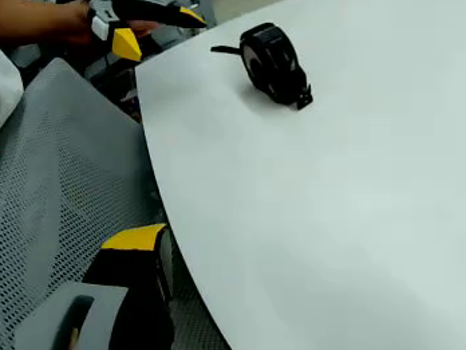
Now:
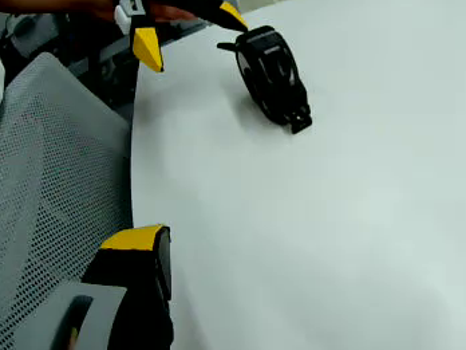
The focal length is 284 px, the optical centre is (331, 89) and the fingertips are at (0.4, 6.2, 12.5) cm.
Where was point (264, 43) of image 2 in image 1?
[269, 35]
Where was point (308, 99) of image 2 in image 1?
[307, 81]
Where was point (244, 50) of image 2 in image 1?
[251, 43]
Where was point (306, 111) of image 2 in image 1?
[307, 91]
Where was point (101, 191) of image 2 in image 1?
[125, 183]
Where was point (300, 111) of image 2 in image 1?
[302, 91]
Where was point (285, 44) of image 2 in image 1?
[286, 36]
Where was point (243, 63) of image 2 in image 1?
[249, 55]
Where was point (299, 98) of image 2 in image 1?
[300, 81]
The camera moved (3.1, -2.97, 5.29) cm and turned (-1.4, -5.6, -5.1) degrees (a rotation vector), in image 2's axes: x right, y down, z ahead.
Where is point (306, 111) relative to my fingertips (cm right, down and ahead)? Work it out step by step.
Same point in image 1: (307, 91)
Lens distortion: small
With the camera's turn undone = (307, 91) rotated by (1.4, 5.6, 5.1) degrees = (335, 83)
Shift in x = 335 - 306 = 29 px
Pixels from centre = 335 - 331 = 4 px
Depth = (focal length × move right - pixels from centre × move ahead) / shift = (284 × 3.1 - 4 × 5.29) / 29 = (880.4 - 21.16) / 29 = 859.24 / 29 = 29.6 cm
Right of the camera = (x - centre x) × depth / focal length = (306 - 331) × 29.6 / 284 = -2.6 cm
Down from the camera = (y - centre y) × depth / focal length = (111 - 89) × 29.6 / 284 = 2.3 cm
From the fingertips = (right, down, depth) - fingertips = (-2.6, 2.3, 29.6) - (0.4, 6.2, 12.5) = (-3.0, -3.9, 17.1) cm
Would closing now pinch that exact spot? no
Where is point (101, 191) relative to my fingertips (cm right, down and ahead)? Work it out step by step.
Same point in image 1: (125, 183)
Lens distortion: too large to triangulate
Depth by eye ≈ 21.4 cm
Right of the camera ≈ -24.6 cm
Down from the camera ≈ 10.9 cm
From the fingertips = (right, down, depth) - fingertips = (-24.6, 10.9, 21.4) - (0.4, 6.2, 12.5) = (-25.0, 4.7, 8.9) cm
Would closing now pinch that exact spot? no
